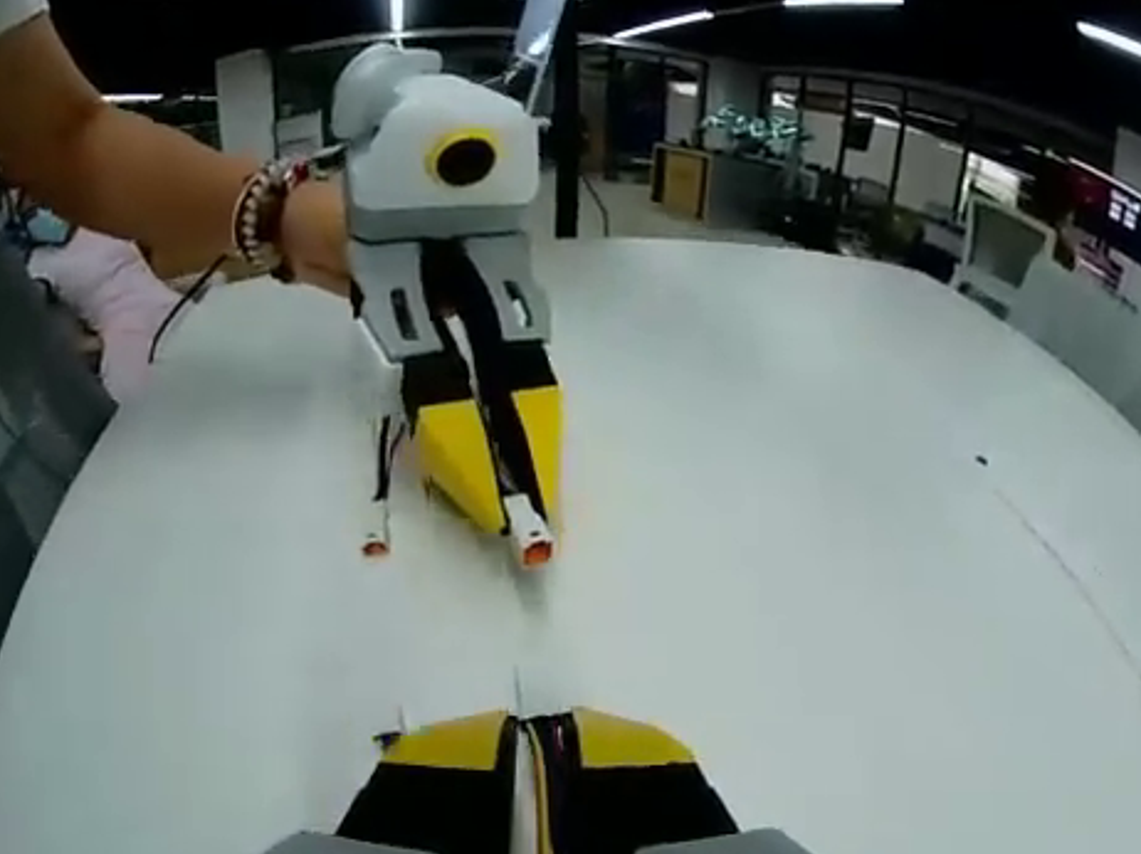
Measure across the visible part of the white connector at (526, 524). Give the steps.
True span ≈ 2.6 cm
Edge pixels: (515, 493), (541, 562)
Span in the image = sqrt((541 - 515)^2 + (562 - 493)^2) = 74 px
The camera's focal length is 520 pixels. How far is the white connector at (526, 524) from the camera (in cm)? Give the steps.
Depth = focal length * true span / span in the image = 520 * 2.6 / 74 = 18.3 cm
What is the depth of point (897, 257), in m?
3.294
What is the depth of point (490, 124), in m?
0.156
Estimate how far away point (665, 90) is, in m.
4.493
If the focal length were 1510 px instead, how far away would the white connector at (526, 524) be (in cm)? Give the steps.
Depth = focal length * true span / span in the image = 1510 * 2.6 / 74 = 53.1 cm
